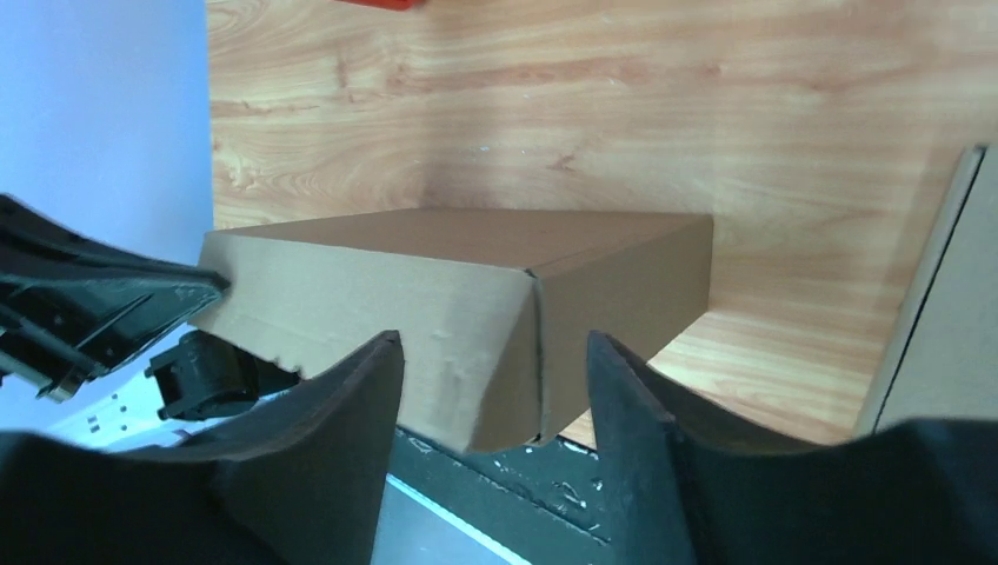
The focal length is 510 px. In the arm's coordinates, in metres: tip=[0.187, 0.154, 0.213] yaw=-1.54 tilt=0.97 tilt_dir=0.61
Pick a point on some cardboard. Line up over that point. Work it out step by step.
Cardboard: at (493, 283)
Where the gripper would land: (500, 333)
Offset right in the picture ≈ -0.008 m
Offset up in the picture ≈ 0.014 m
Picture right, in the arm's axes = (cos(yaw), sin(yaw)) = (cos(-1.54), sin(-1.54)) = (0.031, -1.000)
Picture up, in the arm's axes = (-sin(yaw), cos(yaw)) = (1.000, 0.031)
Move = offset right × picture right + offset up × picture up = -0.008 × (0.031, -1.000) + 0.014 × (1.000, 0.031) = (0.014, 0.008) m
Target = tip + move = (0.187, 0.154) + (0.014, 0.008) = (0.201, 0.162) m
Length of the move = √(0.014² + 0.008²) = 0.016 m
Lined up to begin with (within 0.02 m)? 0.016 < 0.02, so yes
